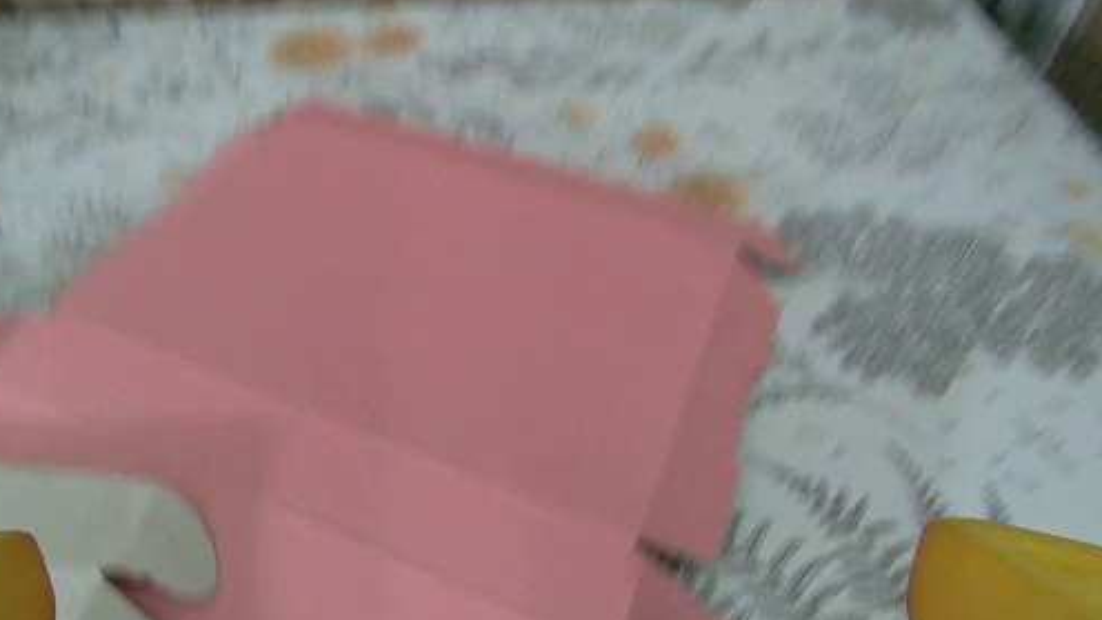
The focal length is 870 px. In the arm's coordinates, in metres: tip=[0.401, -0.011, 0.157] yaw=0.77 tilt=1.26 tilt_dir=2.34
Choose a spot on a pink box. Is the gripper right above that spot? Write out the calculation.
Pink box: pixel (421, 352)
Going straight down, the gripper lands: below the picture
Offset right in the picture ≈ -0.017 m
Offset up in the picture ≈ 0.125 m
Picture right, in the arm's axes = (cos(yaw), sin(yaw)) = (cos(0.77), sin(0.77)) = (0.718, 0.696)
Picture up, in the arm's axes = (-sin(yaw), cos(yaw)) = (-0.696, 0.718)
Move = offset right × picture right + offset up × picture up = -0.017 × (0.718, 0.696) + 0.125 × (-0.696, 0.718) = (-0.099, 0.078) m
Target = tip + move = (0.401, -0.011) + (-0.099, 0.078) = (0.302, 0.067) m
Distance to move = √((-0.099)² + 0.078²) = 0.126 m
Lined up (within 0.02 m)? 0.126 ≥ 0.02, so no
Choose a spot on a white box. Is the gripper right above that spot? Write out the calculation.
White box: pixel (43, 516)
Going straight down, the gripper lands: below the picture
Offset right in the picture ≈ -0.110 m
Offset up in the picture ≈ 0.069 m
Picture right, in the arm's axes = (cos(yaw), sin(yaw)) = (cos(0.77), sin(0.77)) = (0.718, 0.696)
Picture up, in the arm's axes = (-sin(yaw), cos(yaw)) = (-0.696, 0.718)
Move = offset right × picture right + offset up × picture up = -0.110 × (0.718, 0.696) + 0.069 × (-0.696, 0.718) = (-0.127, -0.027) m
Target = tip + move = (0.401, -0.011) + (-0.127, -0.027) = (0.274, -0.038) m
Distance to move = √((-0.127)² + (-0.027)²) = 0.130 m
Lined up (within 0.02 m)? 0.130 ≥ 0.02, so no
